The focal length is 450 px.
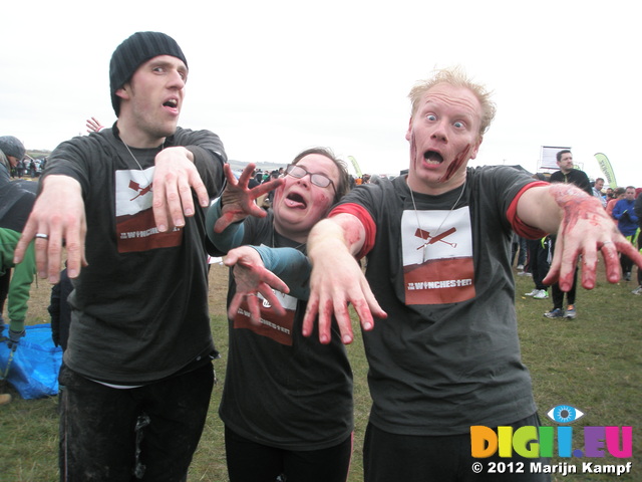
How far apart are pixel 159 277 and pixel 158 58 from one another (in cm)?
106

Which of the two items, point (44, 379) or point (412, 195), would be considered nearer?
point (412, 195)

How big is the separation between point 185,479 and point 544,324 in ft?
20.6

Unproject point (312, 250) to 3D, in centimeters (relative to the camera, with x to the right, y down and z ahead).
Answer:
(-3, 3, 155)

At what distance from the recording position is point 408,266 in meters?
1.88

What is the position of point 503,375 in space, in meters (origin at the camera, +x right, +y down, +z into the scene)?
(0.71, 0.52, 1.76)

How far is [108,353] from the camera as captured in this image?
6.78 feet

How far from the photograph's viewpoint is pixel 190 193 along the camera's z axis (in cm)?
152

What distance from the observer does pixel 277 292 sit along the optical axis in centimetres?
213

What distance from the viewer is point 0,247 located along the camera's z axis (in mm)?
4121

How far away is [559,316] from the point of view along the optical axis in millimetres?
7453

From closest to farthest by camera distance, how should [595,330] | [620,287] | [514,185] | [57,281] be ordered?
[57,281] → [514,185] → [595,330] → [620,287]

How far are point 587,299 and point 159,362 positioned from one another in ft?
30.0

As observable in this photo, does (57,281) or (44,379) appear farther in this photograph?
(44,379)

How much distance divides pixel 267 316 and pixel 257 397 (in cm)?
36

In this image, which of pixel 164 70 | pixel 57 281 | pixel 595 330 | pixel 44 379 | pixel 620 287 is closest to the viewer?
pixel 57 281

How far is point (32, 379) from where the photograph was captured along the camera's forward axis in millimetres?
4254

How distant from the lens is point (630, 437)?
3.67 metres

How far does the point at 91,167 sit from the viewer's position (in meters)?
2.04

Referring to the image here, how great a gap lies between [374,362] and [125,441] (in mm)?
1281

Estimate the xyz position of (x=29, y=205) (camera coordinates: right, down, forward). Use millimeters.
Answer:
(-2861, -350, 4414)

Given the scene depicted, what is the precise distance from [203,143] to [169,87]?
32 centimetres

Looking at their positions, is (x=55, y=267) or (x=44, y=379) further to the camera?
(x=44, y=379)
